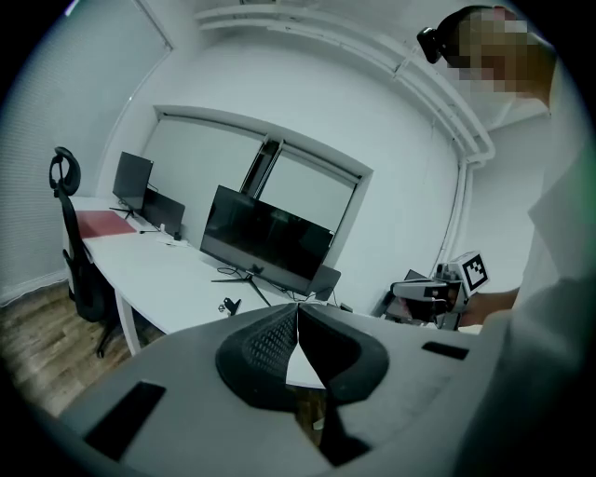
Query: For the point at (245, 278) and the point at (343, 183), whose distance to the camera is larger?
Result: The point at (343, 183)
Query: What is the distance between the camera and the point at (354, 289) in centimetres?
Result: Roughly 101.2 centimeters
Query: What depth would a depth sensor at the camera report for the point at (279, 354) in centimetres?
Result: Roughly 7.8 centimeters
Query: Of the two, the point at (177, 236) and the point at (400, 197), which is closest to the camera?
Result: The point at (177, 236)
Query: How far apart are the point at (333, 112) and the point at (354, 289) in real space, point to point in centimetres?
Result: Roughly 138.0 centimeters
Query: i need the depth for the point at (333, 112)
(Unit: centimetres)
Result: Roughly 85.2 centimeters
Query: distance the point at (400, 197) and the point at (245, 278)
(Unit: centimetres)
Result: Roughly 127.1 centimeters
